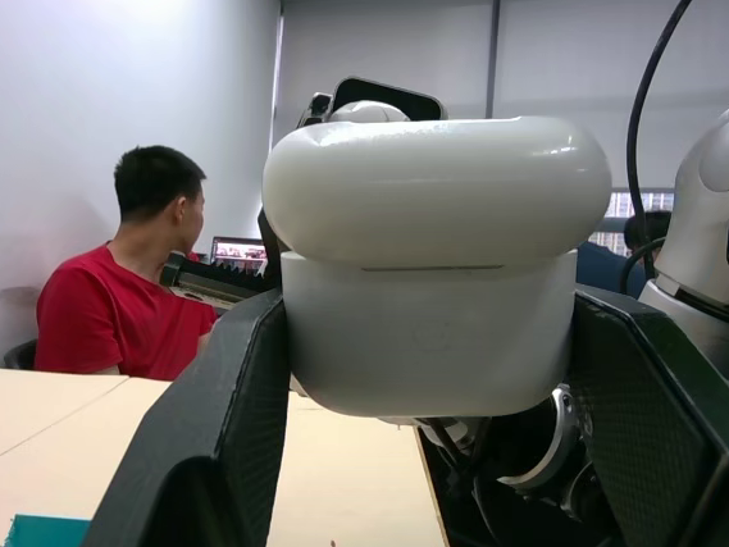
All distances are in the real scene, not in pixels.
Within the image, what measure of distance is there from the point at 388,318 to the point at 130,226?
3.389ft

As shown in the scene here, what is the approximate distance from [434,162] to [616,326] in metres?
0.037

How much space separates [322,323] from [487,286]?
0.028 meters

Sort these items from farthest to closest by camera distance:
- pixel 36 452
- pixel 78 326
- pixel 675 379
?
1. pixel 78 326
2. pixel 36 452
3. pixel 675 379

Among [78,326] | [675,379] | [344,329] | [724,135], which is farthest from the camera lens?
[78,326]

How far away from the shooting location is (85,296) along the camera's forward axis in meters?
0.940

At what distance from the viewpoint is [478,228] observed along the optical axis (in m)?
0.074

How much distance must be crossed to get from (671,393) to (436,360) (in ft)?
0.116

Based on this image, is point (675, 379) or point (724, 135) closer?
point (675, 379)

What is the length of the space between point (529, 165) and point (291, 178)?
35 mm

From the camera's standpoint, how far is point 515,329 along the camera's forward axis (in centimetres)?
8.5

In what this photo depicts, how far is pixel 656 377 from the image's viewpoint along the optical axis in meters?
0.066

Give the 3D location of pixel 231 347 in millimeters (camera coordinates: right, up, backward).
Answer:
(-20, -11, -75)

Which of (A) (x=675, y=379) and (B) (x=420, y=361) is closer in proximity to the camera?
(A) (x=675, y=379)

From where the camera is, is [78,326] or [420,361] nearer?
[420,361]

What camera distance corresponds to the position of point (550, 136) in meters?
0.074

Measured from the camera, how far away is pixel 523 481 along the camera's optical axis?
25.8cm

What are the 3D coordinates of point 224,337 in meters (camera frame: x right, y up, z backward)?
(-0.022, -0.010, -0.079)

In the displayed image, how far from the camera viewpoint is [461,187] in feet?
0.238

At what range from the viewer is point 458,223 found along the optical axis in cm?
7.4

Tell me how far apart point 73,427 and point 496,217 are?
2.005ft

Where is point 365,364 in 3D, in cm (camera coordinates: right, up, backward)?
(0.0, -1.6, -8.8)

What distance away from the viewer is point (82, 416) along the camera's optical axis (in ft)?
1.925
